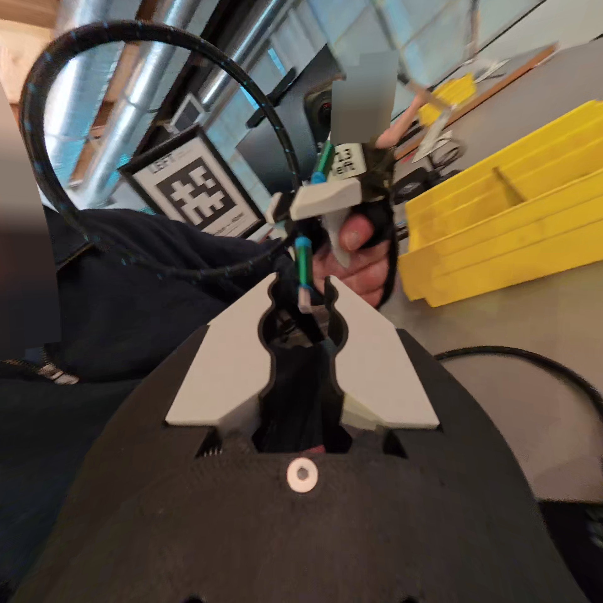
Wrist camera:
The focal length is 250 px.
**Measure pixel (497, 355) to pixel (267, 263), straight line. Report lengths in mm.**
Approximately 331 millimetres.

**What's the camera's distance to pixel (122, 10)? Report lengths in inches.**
Pixel (122, 10) sits about 83.6 inches away.

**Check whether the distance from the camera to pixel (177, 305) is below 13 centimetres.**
no

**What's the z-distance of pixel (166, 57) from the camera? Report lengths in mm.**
Somewhere near 2756 millimetres.

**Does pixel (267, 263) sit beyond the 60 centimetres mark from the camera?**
no

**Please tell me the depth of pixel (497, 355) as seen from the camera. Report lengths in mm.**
Somewhere near 257 millimetres.

